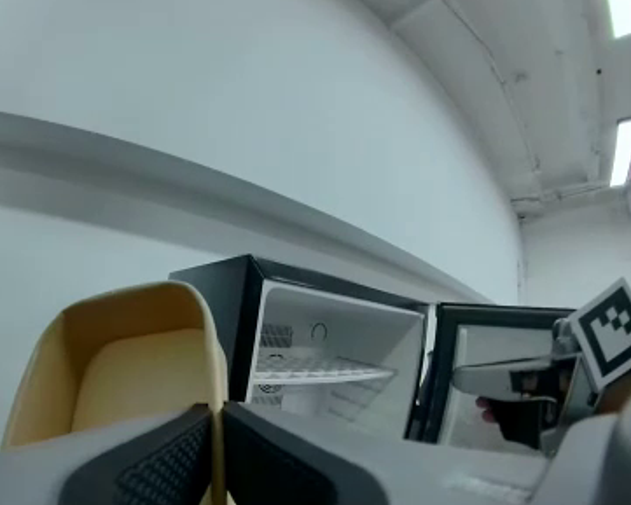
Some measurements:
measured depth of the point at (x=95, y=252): 46 cm.
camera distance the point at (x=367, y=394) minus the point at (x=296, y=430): 46 cm.
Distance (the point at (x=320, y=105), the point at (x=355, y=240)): 47 cm.
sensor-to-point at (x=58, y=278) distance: 39 cm.
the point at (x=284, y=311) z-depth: 55 cm.
